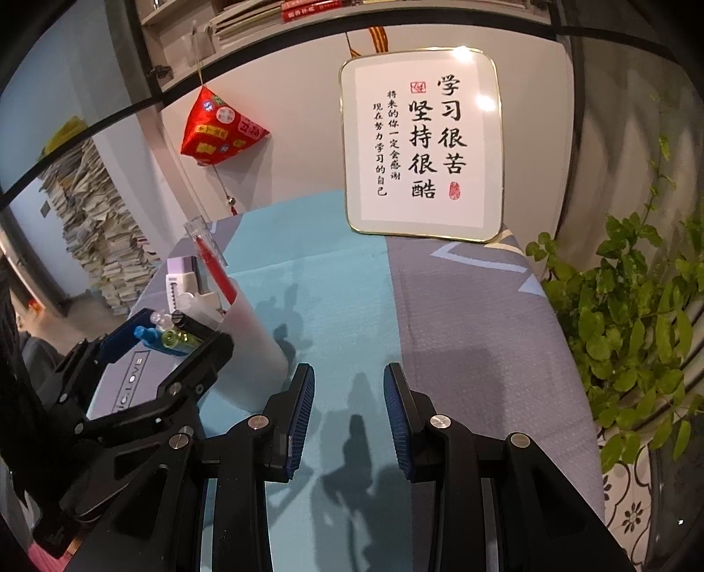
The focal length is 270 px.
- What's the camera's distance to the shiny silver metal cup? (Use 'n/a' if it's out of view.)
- n/a
